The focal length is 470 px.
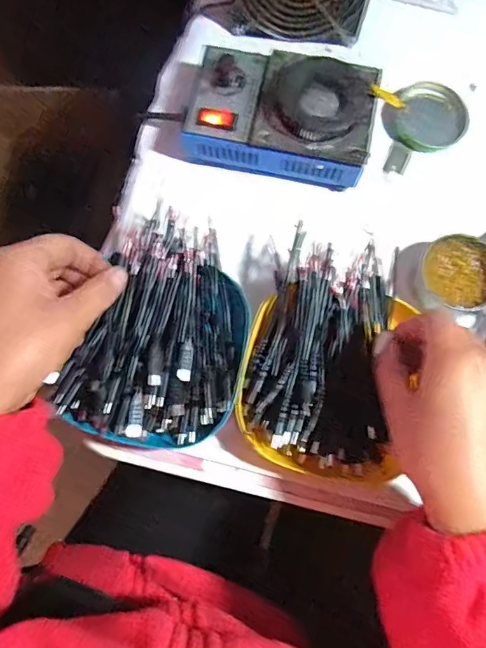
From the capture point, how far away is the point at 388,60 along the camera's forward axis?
452 mm

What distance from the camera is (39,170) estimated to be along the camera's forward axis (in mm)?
862

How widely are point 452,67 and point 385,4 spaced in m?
0.097

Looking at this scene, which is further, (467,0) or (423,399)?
(467,0)

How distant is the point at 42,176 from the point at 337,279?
0.722 m

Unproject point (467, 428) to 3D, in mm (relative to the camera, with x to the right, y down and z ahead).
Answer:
(119, 55, 250)

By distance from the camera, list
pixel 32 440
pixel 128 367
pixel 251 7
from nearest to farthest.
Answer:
pixel 32 440
pixel 128 367
pixel 251 7

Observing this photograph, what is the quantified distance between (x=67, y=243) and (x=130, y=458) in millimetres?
163

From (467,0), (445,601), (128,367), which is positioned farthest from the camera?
(467,0)

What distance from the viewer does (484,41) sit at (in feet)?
1.504

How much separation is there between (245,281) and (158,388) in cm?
11.8

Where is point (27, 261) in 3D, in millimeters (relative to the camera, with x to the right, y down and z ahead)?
(-124, -36, 271)

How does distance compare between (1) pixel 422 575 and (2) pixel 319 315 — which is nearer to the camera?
(1) pixel 422 575

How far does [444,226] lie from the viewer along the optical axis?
1.346ft

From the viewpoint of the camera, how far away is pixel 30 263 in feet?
0.896

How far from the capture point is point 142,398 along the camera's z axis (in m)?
0.333

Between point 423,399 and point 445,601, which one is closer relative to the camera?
point 445,601

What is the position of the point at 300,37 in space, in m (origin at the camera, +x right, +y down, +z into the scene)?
(0.055, -0.274, 0.453)

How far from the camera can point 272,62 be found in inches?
15.67

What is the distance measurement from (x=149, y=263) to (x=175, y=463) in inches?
5.96

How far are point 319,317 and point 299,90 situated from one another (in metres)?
0.181

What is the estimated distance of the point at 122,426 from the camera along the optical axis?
32.6 cm

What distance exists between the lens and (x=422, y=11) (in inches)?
18.48
